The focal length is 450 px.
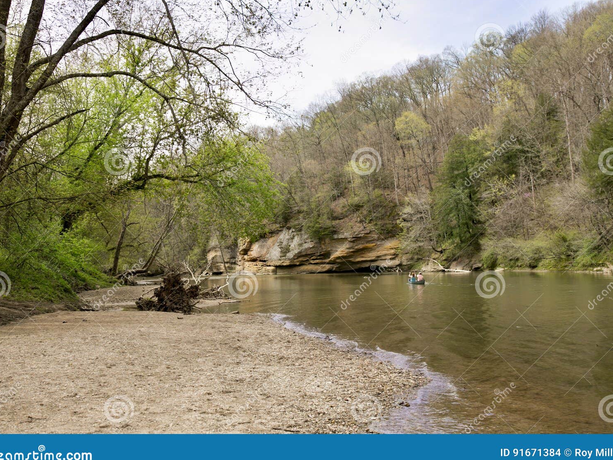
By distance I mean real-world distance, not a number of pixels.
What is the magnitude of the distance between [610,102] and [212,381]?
1527 inches

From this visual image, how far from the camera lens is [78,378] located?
6.22 meters

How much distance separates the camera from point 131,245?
1572 inches

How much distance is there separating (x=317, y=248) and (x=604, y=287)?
42210mm

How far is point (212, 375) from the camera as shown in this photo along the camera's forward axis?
709cm

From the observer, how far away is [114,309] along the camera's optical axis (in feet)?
56.2

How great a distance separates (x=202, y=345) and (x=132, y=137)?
11.5 metres

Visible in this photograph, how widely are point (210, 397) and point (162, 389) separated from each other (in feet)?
2.30

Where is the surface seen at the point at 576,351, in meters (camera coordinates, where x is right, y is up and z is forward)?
(5.83, -2.63, 9.73)

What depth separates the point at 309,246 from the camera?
6168 centimetres

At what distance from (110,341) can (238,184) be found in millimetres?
8243

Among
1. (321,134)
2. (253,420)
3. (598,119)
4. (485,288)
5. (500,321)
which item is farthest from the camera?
(321,134)

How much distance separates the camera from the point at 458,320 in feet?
48.4

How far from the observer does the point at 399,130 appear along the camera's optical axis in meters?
61.4

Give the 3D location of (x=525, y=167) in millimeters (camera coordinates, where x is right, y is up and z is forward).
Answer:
(21612, 6108, 44461)

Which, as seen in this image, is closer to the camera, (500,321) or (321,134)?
(500,321)

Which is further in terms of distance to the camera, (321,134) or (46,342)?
(321,134)

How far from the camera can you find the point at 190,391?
6.08 m

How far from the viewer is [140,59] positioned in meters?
12.1

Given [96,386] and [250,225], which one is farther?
[250,225]

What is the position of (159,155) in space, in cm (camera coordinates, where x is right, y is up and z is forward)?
(-477, 241, 1456)

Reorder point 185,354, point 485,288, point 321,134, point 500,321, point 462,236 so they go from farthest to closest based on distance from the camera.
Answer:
point 321,134
point 462,236
point 485,288
point 500,321
point 185,354

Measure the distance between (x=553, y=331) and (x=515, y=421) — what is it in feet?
23.7
